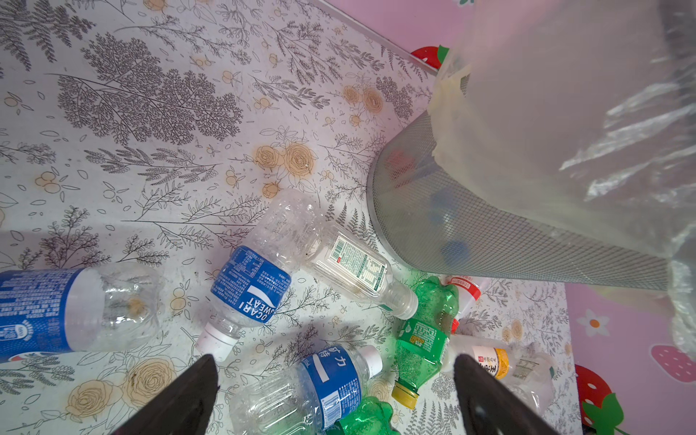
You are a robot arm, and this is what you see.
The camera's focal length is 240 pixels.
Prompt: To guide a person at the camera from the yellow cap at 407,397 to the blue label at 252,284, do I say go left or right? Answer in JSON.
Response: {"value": "left"}

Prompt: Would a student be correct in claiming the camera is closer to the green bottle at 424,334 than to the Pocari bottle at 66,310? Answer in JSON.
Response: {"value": "no"}

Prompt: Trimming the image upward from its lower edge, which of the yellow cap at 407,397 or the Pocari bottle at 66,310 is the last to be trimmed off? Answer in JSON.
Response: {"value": "the Pocari bottle"}

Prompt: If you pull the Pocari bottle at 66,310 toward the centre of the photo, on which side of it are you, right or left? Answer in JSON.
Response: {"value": "right"}

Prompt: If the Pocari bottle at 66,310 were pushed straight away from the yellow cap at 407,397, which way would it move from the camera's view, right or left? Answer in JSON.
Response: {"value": "left"}

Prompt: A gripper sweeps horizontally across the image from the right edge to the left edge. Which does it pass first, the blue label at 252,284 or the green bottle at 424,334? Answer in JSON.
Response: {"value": "the green bottle"}

